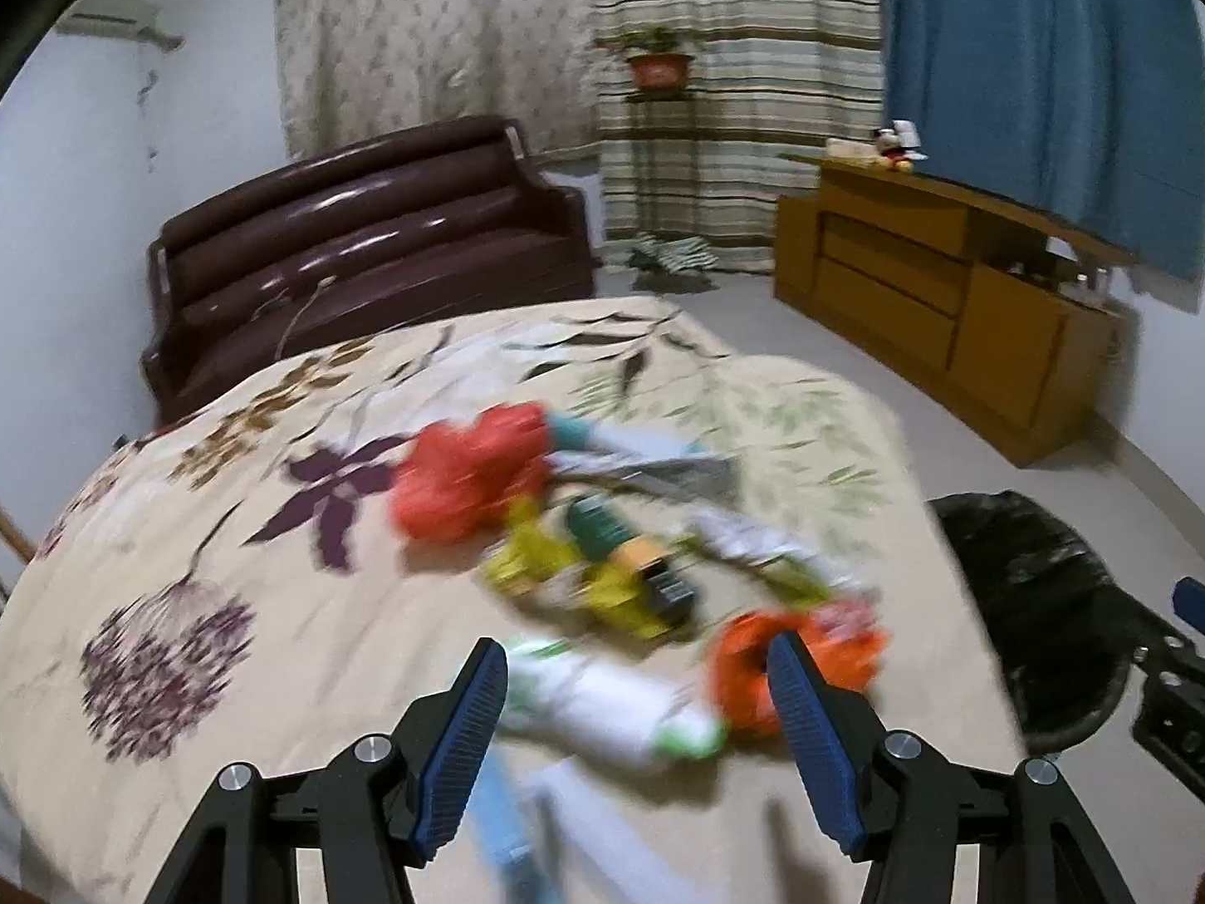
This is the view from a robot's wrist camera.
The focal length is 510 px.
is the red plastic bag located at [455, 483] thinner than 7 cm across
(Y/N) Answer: Y
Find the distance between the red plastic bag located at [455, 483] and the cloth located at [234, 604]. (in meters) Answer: 0.145 m
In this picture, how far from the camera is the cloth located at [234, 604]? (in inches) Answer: 8.0 in
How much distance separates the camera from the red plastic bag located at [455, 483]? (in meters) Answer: 0.214 m
